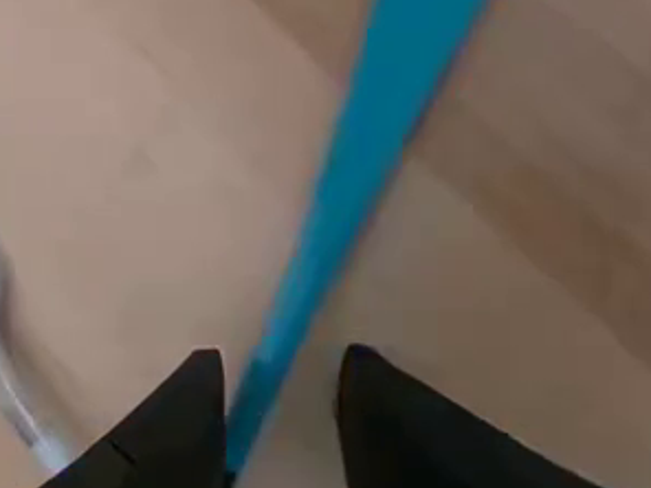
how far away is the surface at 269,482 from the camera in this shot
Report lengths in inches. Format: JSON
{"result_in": 4.6}
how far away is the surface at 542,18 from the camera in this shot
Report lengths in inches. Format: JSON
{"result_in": 4.2}
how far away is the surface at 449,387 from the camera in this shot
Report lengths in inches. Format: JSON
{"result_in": 4.3}
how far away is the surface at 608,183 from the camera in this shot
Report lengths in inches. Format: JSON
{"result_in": 4.1}
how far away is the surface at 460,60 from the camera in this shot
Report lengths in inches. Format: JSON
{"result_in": 4.3}
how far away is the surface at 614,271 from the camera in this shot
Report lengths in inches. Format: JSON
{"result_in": 4.1}
